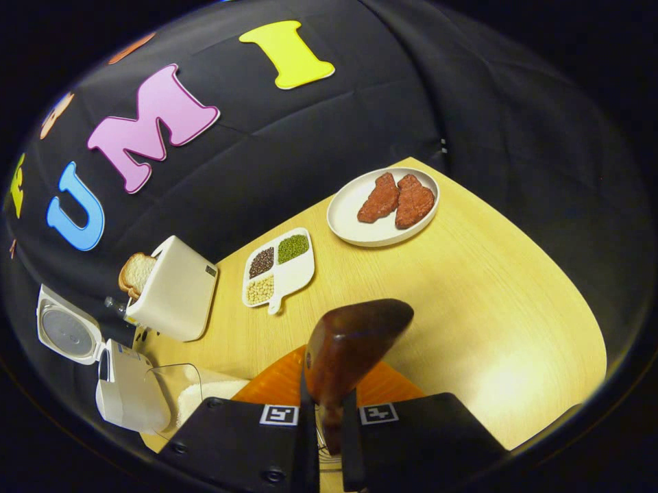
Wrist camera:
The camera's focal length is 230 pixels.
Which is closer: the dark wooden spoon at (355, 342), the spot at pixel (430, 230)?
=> The dark wooden spoon at (355, 342)
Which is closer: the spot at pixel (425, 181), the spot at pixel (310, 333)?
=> The spot at pixel (310, 333)
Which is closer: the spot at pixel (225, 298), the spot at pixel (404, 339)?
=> The spot at pixel (404, 339)
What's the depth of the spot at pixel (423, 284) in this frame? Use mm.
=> About 240 mm
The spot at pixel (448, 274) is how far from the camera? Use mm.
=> About 230 mm
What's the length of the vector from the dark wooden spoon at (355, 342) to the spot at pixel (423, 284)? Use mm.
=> About 209 mm
